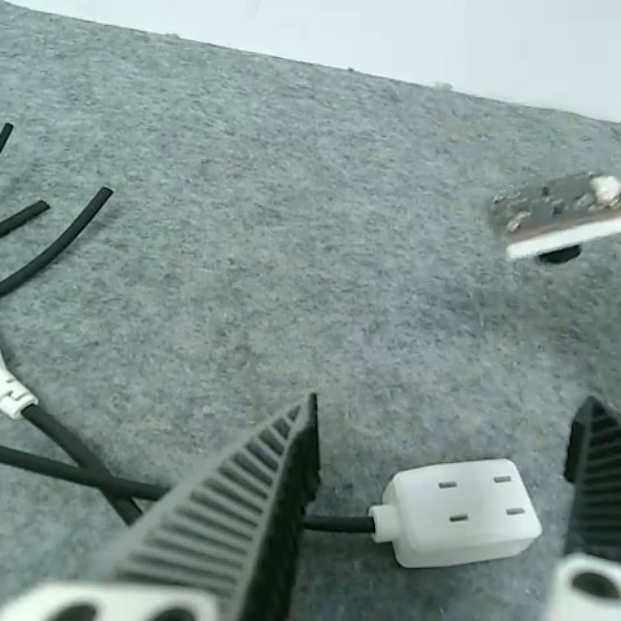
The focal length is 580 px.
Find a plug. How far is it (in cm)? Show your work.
Location: (466, 511)
Edge pixels: (375, 524), (530, 503)
Span in pixels = √((530 - 375)² + (524 - 503)²) = 156 px
Actual span ≈ 5.4 cm
Distance from the camera = focal length · actual span / span in pixels = 580 · 5.4 / 156 = 20.1 cm
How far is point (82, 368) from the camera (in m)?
0.211
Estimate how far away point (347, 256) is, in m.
0.292
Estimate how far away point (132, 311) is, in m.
0.234
